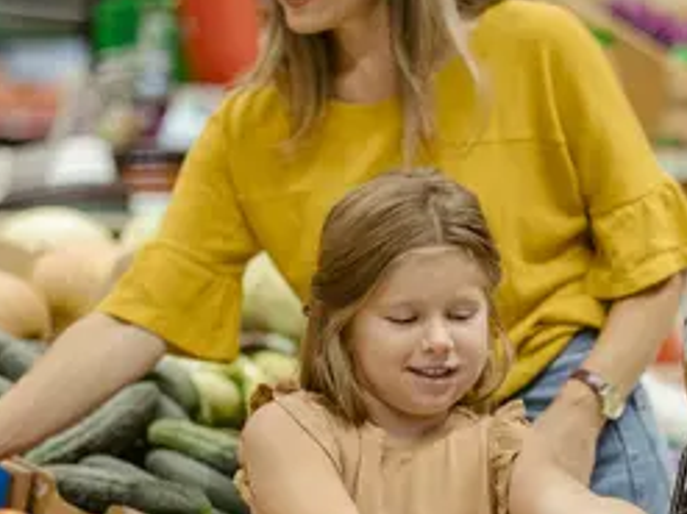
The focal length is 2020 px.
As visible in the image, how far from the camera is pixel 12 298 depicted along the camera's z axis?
3.98 meters

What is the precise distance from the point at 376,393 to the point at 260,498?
0.17 meters

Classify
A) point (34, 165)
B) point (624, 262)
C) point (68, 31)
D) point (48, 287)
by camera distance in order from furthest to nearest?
1. point (68, 31)
2. point (34, 165)
3. point (48, 287)
4. point (624, 262)

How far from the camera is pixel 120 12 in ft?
28.1

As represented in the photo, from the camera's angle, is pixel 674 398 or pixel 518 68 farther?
pixel 674 398

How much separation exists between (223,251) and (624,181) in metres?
0.56

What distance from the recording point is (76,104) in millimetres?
7559

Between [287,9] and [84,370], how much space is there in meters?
0.59

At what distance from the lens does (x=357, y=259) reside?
6.93 ft

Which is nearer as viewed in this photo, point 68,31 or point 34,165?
point 34,165

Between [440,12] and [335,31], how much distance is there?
0.15m

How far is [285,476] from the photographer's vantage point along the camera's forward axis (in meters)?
2.09

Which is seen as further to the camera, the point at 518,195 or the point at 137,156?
the point at 137,156

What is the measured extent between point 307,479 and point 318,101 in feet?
2.34

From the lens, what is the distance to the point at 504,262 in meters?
2.58

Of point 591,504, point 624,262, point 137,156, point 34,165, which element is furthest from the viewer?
point 34,165

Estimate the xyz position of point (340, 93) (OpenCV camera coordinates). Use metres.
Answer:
(0.00, -0.22, 2.67)

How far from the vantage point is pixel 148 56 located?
7.49 m

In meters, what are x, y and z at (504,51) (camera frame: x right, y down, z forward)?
(0.21, -0.27, 2.62)

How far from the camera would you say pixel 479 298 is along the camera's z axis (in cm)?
215

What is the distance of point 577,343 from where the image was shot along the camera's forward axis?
8.51 ft

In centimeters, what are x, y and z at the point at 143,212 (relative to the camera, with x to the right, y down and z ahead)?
(-51, -11, 524)

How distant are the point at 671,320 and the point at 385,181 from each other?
23.2 inches
